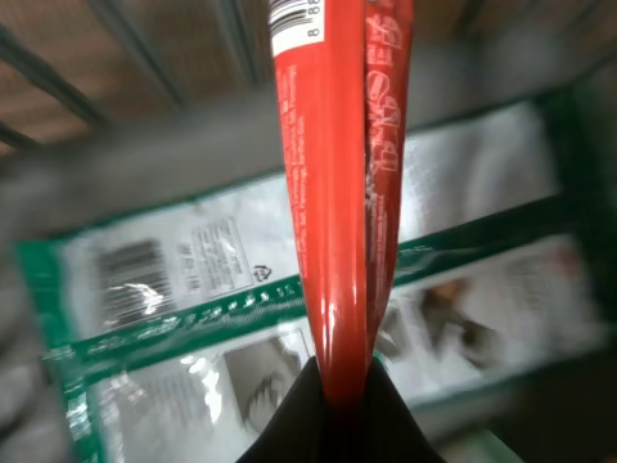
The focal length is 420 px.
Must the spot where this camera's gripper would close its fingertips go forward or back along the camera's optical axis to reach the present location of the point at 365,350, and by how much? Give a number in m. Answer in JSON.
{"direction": "back", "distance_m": 0.023}

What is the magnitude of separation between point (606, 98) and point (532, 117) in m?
0.042

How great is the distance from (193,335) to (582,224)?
19.9 cm

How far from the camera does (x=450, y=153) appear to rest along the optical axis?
0.666 feet

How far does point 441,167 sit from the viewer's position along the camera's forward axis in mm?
202

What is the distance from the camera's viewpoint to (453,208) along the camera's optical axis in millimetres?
199

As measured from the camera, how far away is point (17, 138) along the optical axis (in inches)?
7.57

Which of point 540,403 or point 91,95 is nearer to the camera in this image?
point 91,95

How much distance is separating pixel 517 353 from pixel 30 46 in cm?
23.4

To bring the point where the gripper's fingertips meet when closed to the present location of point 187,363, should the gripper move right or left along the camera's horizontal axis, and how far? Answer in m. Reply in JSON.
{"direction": "left", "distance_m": 0.062}

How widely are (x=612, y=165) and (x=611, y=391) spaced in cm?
11.6

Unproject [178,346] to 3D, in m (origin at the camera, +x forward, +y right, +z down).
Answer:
(0.199, -0.060, 0.054)

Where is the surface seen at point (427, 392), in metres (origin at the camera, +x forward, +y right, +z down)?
(0.199, 0.058, 0.079)

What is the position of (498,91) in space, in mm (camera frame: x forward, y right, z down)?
(208, 98, -72)

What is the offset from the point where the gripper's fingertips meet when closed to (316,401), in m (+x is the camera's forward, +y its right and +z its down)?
(-0.024, -0.004, -0.005)

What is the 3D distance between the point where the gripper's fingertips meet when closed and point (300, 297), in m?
0.104

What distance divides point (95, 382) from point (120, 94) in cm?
13.1

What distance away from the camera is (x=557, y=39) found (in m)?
0.207

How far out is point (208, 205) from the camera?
0.204 meters

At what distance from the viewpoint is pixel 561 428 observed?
0.203 meters

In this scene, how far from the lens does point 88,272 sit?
7.98 inches

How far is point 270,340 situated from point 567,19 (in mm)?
214

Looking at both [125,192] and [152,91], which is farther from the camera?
[125,192]

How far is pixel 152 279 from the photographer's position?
0.201 metres
